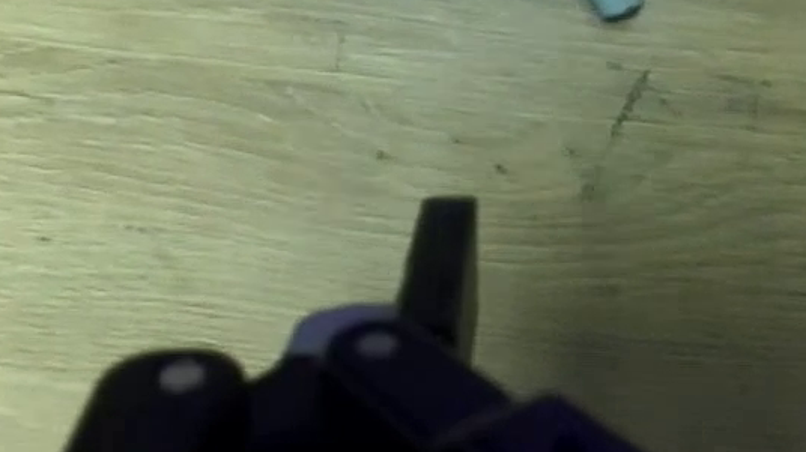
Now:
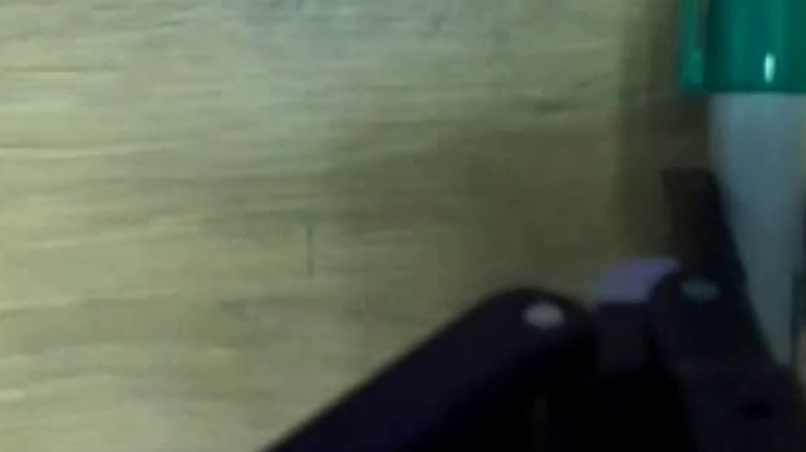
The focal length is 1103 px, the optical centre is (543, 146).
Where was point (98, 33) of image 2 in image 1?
out of view
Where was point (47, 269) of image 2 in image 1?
[146, 31]
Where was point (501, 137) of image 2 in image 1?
out of view
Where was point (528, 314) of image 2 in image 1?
on the gripper
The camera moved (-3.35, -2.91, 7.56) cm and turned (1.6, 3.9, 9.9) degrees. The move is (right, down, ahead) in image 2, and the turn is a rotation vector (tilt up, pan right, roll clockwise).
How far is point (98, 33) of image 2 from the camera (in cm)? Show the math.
Match in image 1: out of view, so can't triangulate
Depth by eye: about 23.0 cm
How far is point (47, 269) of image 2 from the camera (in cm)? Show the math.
Match in image 1: (146, 31)
Lens distortion: small
With the camera's turn undone = (146, 31) rotated by (-1.6, -3.9, -9.9) degrees = (48, 137)
Shift in y = 137 - 269 = -132 px
Pixels from centre = 137 - 146 = -9 px
Depth = (focal length * move down - pixels from centre * move ahead) / shift = (1103 * (-2.91) - (-9) * 7.56) / (-132) = (-3209.73 - (-68.04)) / (-132) = -3141.69 / (-132) = 23.8 cm
